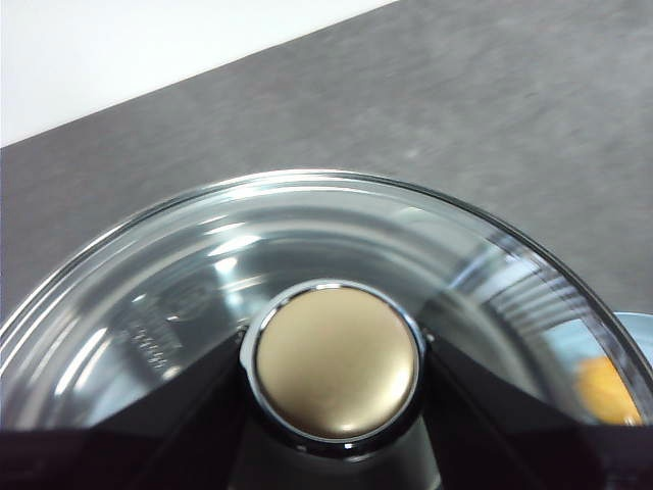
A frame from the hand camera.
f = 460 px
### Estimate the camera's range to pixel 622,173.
About 467mm from the camera.

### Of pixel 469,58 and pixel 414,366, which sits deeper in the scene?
I think pixel 469,58.

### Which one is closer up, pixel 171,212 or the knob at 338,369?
The knob at 338,369, I think.

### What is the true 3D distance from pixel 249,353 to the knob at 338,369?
~20mm

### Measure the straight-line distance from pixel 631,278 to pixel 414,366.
About 371mm.

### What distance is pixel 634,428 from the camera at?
It's about 57mm away.

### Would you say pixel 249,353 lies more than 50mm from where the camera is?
Yes

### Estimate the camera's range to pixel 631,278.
390mm or so.

